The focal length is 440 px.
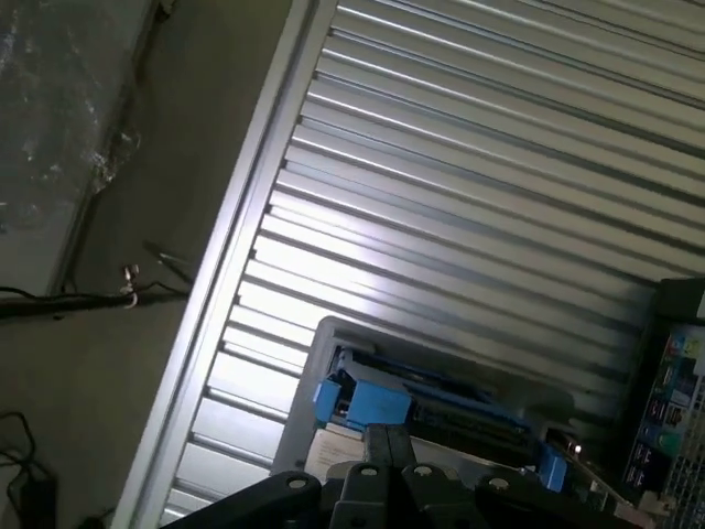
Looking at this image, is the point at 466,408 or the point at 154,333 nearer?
the point at 466,408

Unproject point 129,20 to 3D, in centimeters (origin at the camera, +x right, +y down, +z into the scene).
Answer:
(-59.3, -66.5, 114.3)

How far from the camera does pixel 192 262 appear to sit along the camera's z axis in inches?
46.90

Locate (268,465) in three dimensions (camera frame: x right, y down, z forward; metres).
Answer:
(-0.068, 0.161, 0.354)

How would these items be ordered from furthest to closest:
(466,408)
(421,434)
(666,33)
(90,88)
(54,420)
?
(54,420)
(90,88)
(666,33)
(466,408)
(421,434)

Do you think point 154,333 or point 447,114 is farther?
point 154,333

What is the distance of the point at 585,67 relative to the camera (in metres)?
0.36

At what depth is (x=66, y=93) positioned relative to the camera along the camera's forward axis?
41.22 inches

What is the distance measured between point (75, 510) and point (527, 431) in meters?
1.41

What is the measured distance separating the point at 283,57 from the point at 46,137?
37.72 inches

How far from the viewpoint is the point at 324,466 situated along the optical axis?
329 millimetres

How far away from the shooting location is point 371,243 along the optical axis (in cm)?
36.0

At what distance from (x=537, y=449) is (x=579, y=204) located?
23.2cm

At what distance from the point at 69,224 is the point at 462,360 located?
3.695 ft

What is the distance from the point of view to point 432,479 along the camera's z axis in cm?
9.7

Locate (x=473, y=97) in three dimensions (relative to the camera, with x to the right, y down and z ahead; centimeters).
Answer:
(10.2, -14.5, 36.4)

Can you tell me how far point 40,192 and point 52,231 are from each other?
107mm

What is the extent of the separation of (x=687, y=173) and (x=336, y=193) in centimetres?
29.3

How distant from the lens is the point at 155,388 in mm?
1185

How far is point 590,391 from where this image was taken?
351 mm

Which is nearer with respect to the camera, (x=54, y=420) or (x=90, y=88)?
(x=90, y=88)

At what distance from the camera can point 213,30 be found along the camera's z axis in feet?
4.07

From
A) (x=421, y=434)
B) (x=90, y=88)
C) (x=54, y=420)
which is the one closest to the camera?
(x=421, y=434)
